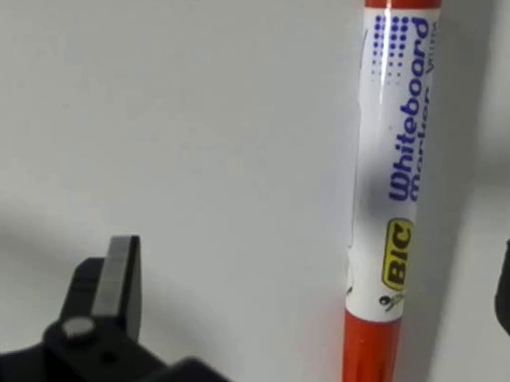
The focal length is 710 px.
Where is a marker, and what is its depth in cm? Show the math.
Position in the image: (389, 153)
Opposite edges: (354, 191), (418, 197)
Apparent span = √((418 − 354)² + (197 − 191)²) = 64 px
Physical span ≈ 1.8 cm
Depth = focal length × physical span / apparent span = 710 × 1.8 / 64 = 20.0 cm
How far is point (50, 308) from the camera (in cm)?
24.3
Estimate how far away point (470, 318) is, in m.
0.231
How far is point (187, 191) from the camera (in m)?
0.226
